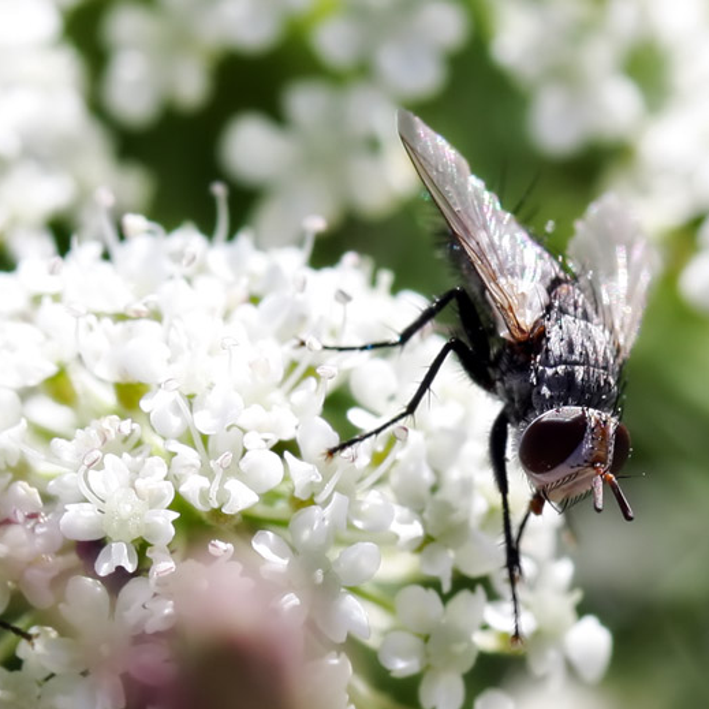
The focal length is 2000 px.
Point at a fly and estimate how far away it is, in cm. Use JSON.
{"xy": [534, 336], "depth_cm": 3.9}
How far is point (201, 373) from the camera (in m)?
0.037
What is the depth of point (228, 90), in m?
0.053
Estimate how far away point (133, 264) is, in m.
0.039
